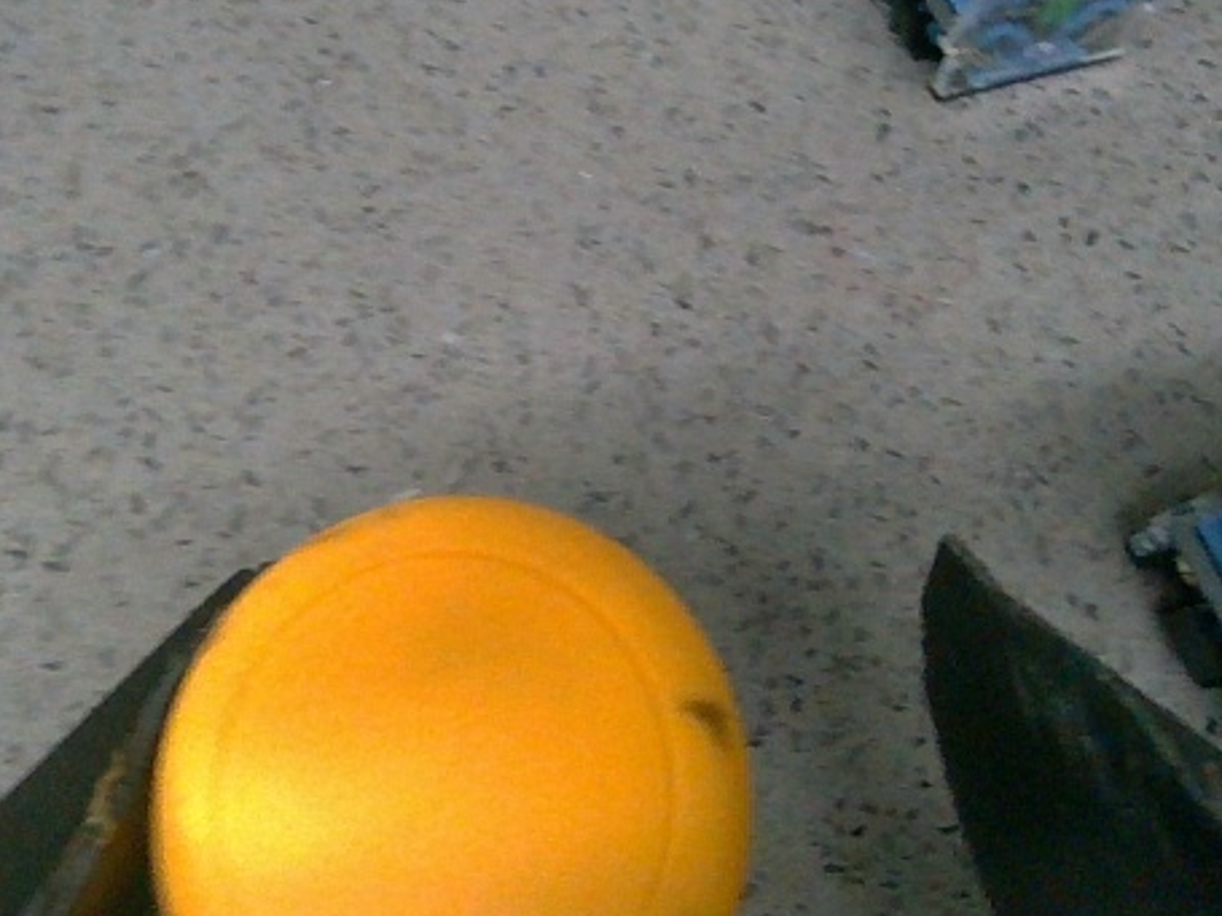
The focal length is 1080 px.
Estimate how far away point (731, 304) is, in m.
0.166
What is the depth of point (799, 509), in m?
0.150
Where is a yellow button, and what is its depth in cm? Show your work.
Location: (447, 748)
Edges: (162, 744), (745, 744)
Span in pixels = 745 - 162 = 583 px
Real span ≈ 3.8 cm
Depth = focal length × real span / span in pixels = 1080 × 3.8 / 583 = 7.0 cm
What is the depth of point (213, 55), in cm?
19.8
